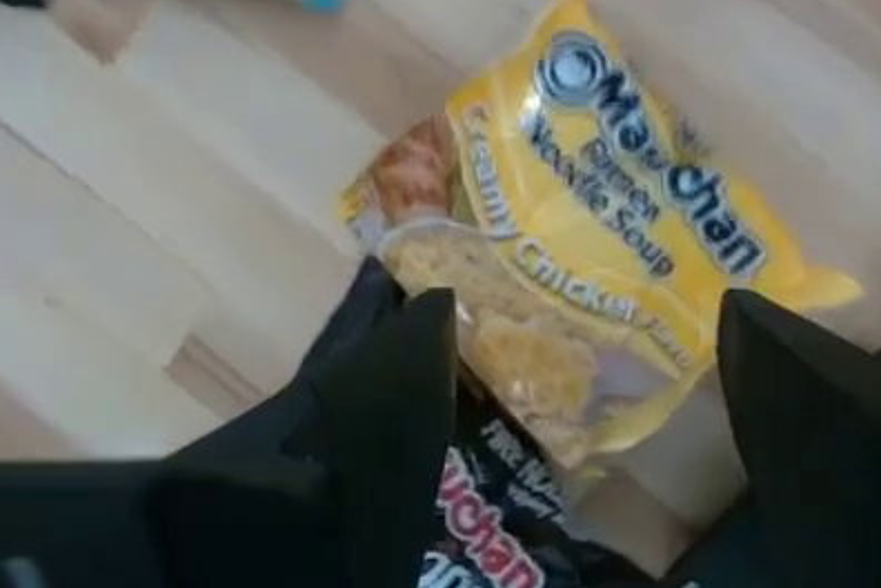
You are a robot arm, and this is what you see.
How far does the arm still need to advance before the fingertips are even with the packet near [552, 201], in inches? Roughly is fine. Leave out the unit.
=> 4
